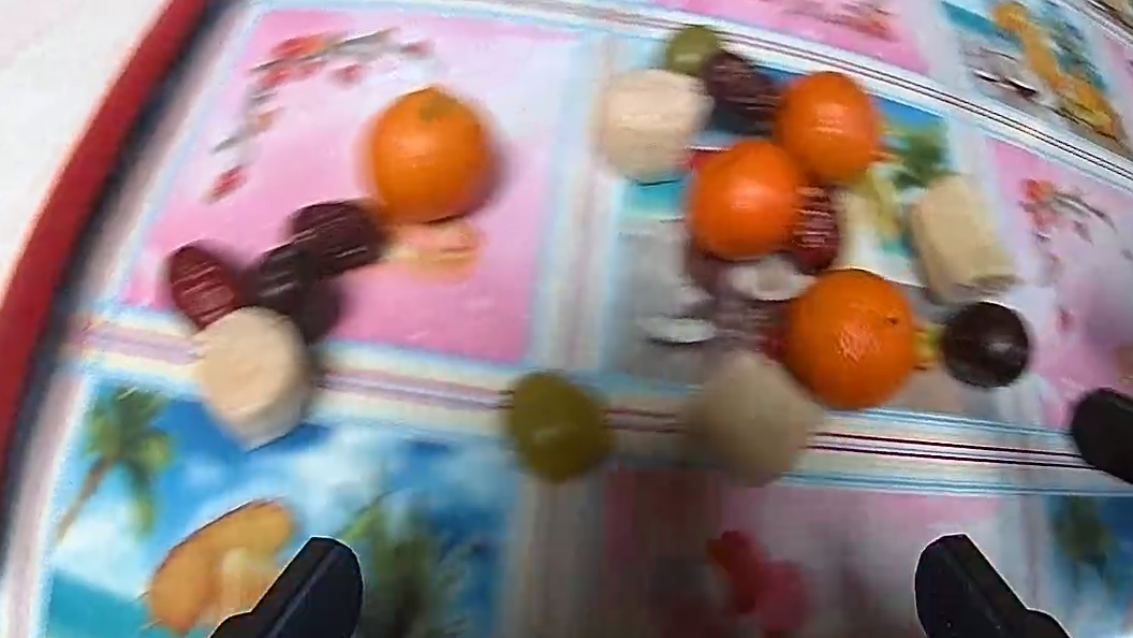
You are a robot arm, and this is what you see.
**Question:** In this image, is the green fruit at pixel column 559, row 428 narrower than 1 centimetre?
**Answer:** No

